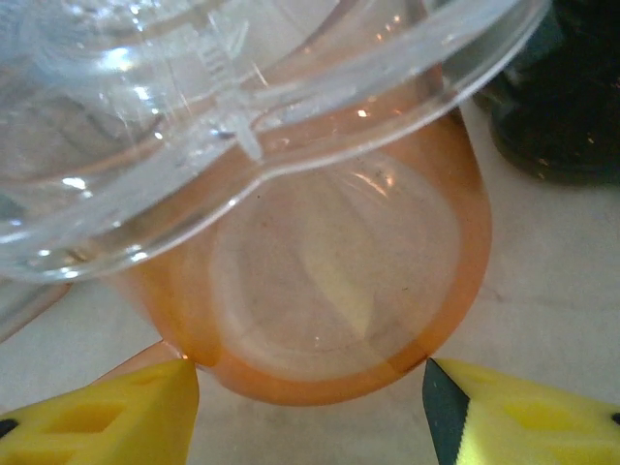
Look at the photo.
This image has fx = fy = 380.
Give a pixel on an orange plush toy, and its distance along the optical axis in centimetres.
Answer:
Orange plush toy not visible
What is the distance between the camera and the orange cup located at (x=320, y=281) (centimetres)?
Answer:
Approx. 12.6 cm
